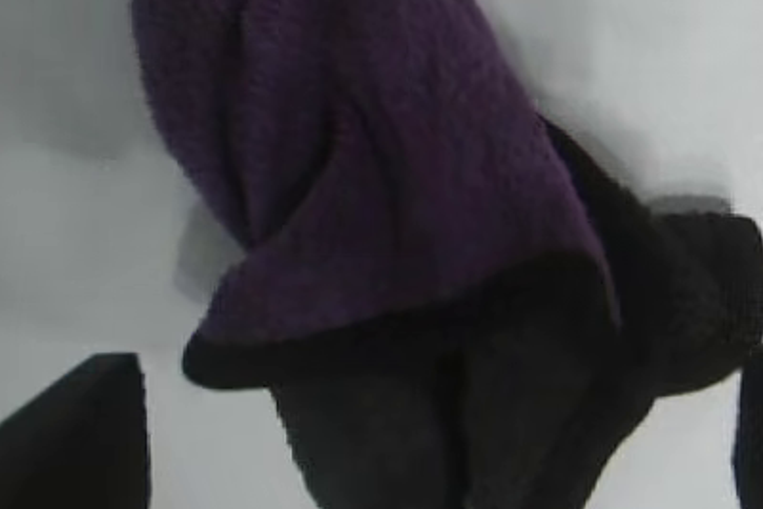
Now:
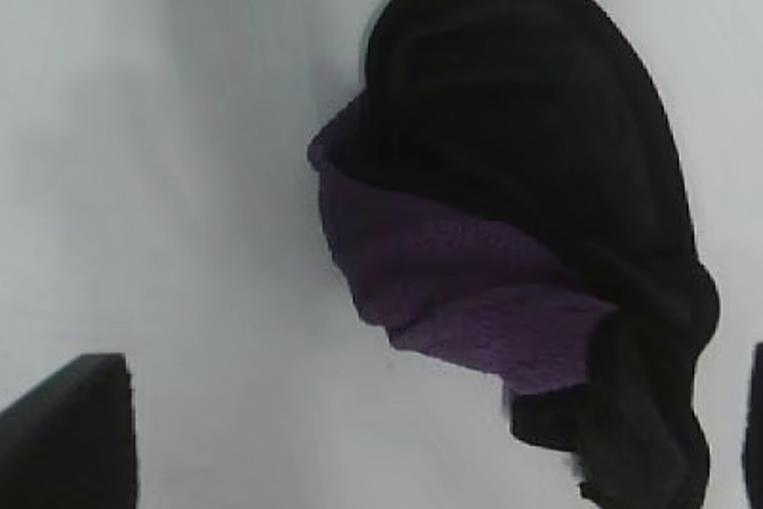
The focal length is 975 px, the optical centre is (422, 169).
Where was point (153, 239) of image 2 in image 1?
out of view
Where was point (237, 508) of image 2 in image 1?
out of view
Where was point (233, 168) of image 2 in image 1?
out of view
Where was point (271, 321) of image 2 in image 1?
out of view
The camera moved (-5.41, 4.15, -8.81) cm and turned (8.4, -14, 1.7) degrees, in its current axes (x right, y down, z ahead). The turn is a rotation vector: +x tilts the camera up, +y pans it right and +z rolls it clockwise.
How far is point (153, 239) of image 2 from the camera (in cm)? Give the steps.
Same point in image 1: out of view, so can't triangulate
Depth by eye ≈ 32.5 cm
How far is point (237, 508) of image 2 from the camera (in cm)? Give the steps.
Same point in image 1: out of view, so can't triangulate
Depth by eye ≈ 31.1 cm
